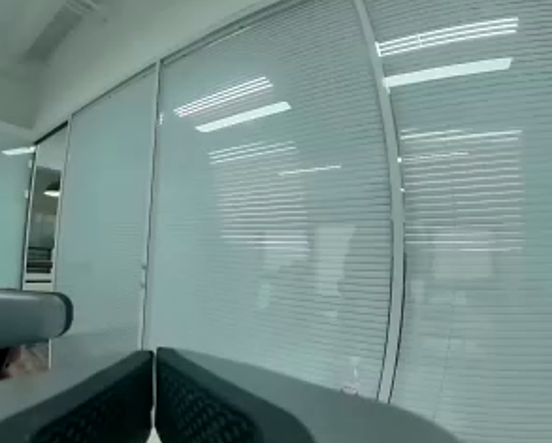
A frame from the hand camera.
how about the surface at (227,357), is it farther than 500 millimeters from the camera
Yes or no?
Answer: Yes
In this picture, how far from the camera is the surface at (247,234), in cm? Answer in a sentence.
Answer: The depth of the surface at (247,234) is 111.6 centimeters.
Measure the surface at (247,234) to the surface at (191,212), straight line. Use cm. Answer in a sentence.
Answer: The direct distance between the surface at (247,234) and the surface at (191,212) works out to 29.7 centimeters.
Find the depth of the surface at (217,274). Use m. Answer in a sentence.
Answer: The camera is separated from the surface at (217,274) by 1.142 meters.
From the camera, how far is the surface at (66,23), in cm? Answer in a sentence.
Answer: The surface at (66,23) lies at roughly 192.3 centimeters from the camera.
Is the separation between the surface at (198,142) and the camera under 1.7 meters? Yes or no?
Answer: Yes
